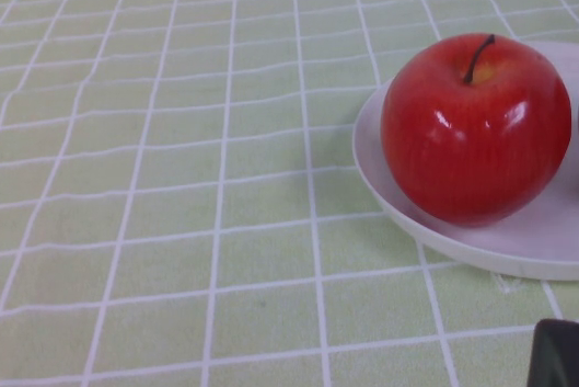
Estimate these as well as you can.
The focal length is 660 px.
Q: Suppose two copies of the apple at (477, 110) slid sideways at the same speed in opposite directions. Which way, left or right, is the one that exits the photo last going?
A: Left
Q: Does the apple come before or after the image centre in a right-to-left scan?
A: Before
